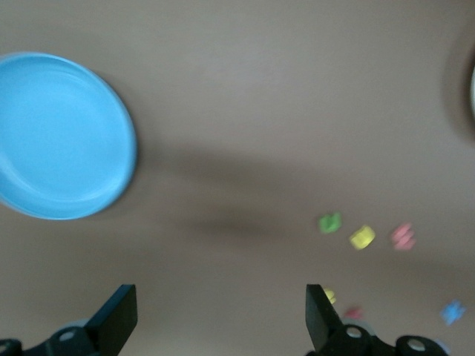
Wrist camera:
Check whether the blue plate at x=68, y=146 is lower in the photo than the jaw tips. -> No.
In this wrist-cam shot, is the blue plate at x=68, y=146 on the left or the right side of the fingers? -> That's left.
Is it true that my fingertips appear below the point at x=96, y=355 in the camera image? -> No.
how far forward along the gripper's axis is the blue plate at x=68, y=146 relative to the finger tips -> 20.6 cm forward.
